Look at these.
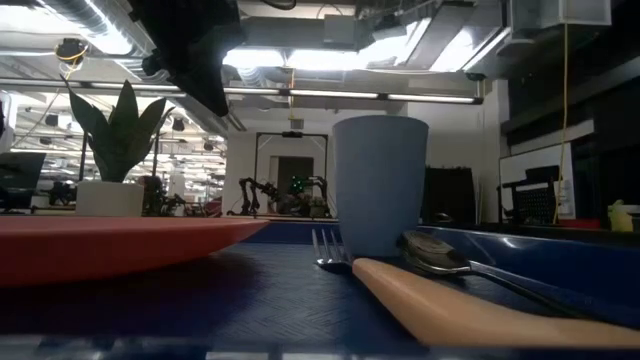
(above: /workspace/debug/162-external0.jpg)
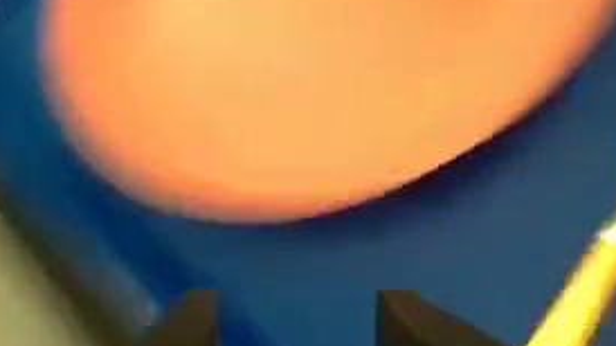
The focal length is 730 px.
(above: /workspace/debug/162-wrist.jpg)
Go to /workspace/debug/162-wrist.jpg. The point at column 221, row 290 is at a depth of two hundred eighty-six millimetres.
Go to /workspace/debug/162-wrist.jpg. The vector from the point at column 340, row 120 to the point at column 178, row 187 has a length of sixty-nine millimetres.
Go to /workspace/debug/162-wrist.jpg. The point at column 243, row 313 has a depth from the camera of two hundred eighty millimetres.
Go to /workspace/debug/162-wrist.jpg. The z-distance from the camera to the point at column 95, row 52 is three hundred thirty-seven millimetres.
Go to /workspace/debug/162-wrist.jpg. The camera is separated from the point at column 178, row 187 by two hundred eighty-six millimetres.
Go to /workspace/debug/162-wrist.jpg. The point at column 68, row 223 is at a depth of three hundred seven millimetres.
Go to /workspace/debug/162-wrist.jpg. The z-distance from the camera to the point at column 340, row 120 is two hundred eighty-six millimetres.
